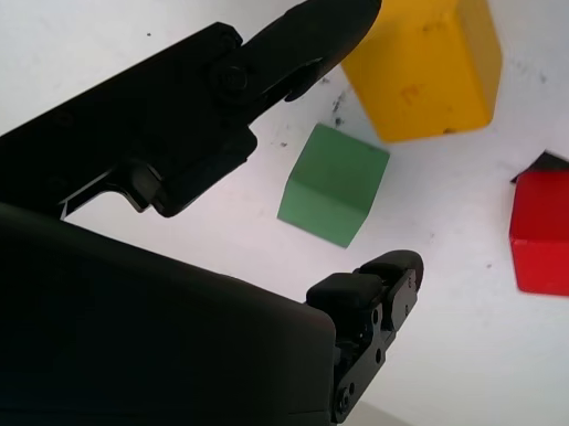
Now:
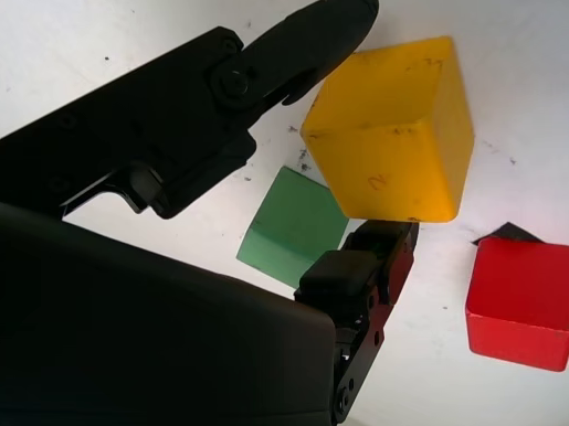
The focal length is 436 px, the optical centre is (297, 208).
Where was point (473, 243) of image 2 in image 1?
[511, 182]
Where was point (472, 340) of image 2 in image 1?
[519, 276]
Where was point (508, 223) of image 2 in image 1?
[545, 153]
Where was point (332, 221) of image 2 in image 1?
[369, 166]
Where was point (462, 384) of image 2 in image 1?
[513, 360]
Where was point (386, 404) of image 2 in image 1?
[435, 398]
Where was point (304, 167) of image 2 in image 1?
[338, 121]
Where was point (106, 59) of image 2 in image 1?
[148, 35]
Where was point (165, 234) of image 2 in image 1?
[205, 223]
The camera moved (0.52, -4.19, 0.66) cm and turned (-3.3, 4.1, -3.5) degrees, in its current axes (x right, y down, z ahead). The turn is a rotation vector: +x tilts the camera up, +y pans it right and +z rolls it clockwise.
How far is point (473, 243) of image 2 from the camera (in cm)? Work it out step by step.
In image 1: (511, 182)
Lens distortion: small
Corrected for the turn = (511, 182) rotated by (3.3, -4.1, 3.5) degrees = (476, 170)
Shift in y = 170 − 243 = -73 px
Pixels from centre = 170 − 208 = -38 px
Depth = (focal length × move down − pixels from centre × move ahead) ÷ shift = (436 × (-4.19) − (-38) × 0.66) ÷ (-73) = (-1826.84 − (-25.08)) ÷ (-73) = -1801.76 ÷ (-73) = 24.7 cm
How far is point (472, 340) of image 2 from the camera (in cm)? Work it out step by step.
In image 1: (519, 276)
Lens distortion: small
Corrected for the turn = (519, 276) rotated by (3.3, -4.1, 3.5) degrees = (476, 261)
Shift in y = 261 − 340 = -79 px
Pixels from centre = 261 − 208 = 53 px
Depth = (focal length × move down − pixels from centre × move ahead) ÷ shift = (436 × (-4.19) − 53 × 0.66) ÷ (-79) = (-1826.84 − 34.98) ÷ (-79) = -1861.82 ÷ (-79) = 23.6 cm
